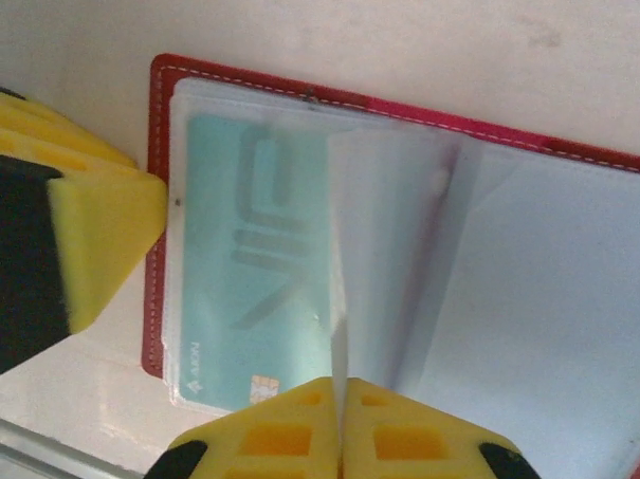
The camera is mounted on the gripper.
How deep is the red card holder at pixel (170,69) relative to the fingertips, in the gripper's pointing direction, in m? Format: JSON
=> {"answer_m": 0.053}
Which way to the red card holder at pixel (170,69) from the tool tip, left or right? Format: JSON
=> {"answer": "left"}
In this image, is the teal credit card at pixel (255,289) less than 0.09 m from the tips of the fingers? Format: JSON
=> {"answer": true}
